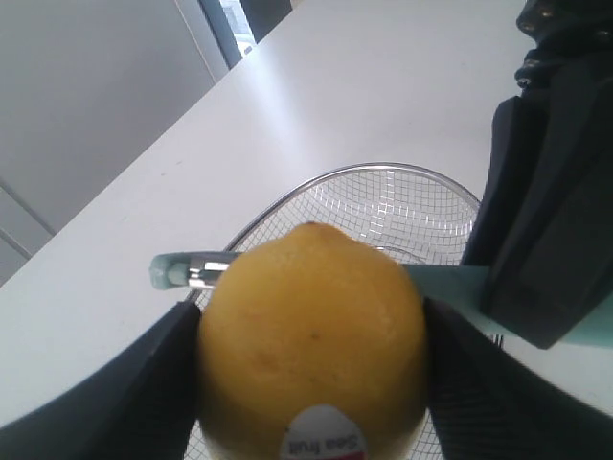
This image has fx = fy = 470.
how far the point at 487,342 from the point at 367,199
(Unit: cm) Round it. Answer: Around 30 centimetres.
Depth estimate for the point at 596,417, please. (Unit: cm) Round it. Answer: About 7 centimetres from the camera.
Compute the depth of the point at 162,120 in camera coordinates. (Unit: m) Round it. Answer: Its depth is about 1.05 metres.
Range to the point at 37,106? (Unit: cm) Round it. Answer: The point at 37,106 sits about 82 centimetres away.
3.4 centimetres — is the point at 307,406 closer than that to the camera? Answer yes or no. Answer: No
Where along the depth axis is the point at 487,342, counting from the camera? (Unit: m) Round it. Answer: About 0.09 metres from the camera.
